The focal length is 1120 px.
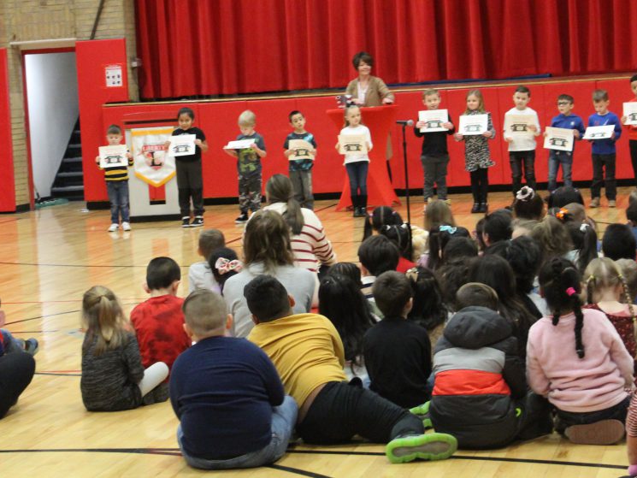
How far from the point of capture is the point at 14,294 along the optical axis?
940cm

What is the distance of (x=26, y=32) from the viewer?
1608 cm

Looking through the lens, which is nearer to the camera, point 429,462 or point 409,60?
point 429,462

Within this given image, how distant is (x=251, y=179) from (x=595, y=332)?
9.28 meters

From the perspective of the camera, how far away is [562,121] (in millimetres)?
13418

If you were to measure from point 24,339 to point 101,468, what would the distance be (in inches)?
115

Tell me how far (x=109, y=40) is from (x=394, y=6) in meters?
4.11

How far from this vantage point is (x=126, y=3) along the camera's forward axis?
16372 mm

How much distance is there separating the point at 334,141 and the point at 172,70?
3.00 m

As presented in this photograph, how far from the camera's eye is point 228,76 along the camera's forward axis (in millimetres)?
16522

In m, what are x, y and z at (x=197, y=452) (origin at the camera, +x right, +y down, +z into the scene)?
(-0.50, 0.88, 4.63)

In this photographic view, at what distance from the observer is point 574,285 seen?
176 inches

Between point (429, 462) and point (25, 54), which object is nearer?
point (429, 462)

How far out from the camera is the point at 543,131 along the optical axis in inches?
589

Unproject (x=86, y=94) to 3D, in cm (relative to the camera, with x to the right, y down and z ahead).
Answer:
(-334, -208, 1611)

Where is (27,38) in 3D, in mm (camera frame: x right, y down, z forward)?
(-4173, -2873, 16080)

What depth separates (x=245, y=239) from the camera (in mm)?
5905

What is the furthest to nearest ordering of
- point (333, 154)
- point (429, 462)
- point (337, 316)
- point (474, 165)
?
point (333, 154)
point (474, 165)
point (337, 316)
point (429, 462)

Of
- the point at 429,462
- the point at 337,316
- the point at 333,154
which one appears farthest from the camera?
the point at 333,154

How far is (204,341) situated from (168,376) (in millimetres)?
1290

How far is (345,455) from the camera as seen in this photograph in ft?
15.5

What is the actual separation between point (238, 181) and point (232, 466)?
11.0m

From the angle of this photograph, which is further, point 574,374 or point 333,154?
point 333,154
